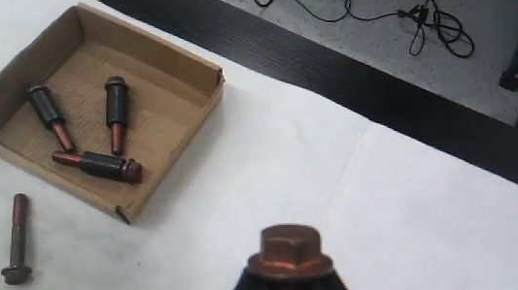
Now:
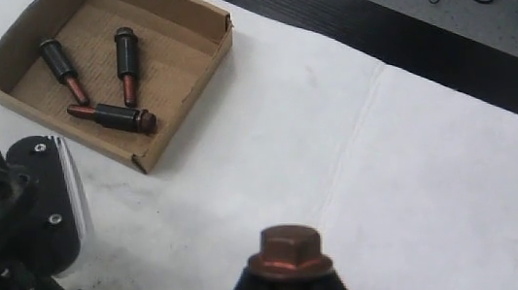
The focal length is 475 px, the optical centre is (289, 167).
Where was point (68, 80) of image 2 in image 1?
[55, 126]
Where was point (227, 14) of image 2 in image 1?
[220, 68]
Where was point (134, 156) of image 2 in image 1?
[118, 207]
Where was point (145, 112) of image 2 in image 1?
[131, 161]
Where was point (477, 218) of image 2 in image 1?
[459, 278]
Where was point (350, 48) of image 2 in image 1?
[337, 104]
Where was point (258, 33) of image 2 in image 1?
[247, 86]
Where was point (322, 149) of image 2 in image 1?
[307, 204]
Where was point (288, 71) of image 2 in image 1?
[276, 125]
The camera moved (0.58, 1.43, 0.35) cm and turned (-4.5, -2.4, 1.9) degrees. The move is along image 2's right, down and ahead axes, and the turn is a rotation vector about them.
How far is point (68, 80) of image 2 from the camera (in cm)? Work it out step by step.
In image 1: (55, 126)
Lens distortion: small
With the camera's turn undone = (55, 126) rotated by (4.5, 2.4, -1.9) degrees = (75, 97)
Parallax in y = 97 − 80 = 17 px
Pixels from centre = 97 − 167 = -70 px
Depth = (focal length × move down − pixels from centre × move ahead) ÷ parallax = (475 × 1.43 − (-70) × 0.35) ÷ 17 = (679.25 − (-24.5)) ÷ 17 = 703.75 ÷ 17 = 41.4 cm
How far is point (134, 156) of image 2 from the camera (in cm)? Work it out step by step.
In image 1: (118, 207)
Lens distortion: small
With the camera's turn undone = (118, 207) rotated by (4.5, 2.4, -1.9) degrees = (142, 175)
Parallax in y = 175 − 156 = 19 px
Pixels from centre = 175 − 167 = 8 px
Depth = (focal length × move down − pixels from centre × move ahead) ÷ parallax = (475 × 1.43 − 8 × 0.35) ÷ 19 = (679.25 − 2.8) ÷ 19 = 676.45 ÷ 19 = 35.6 cm
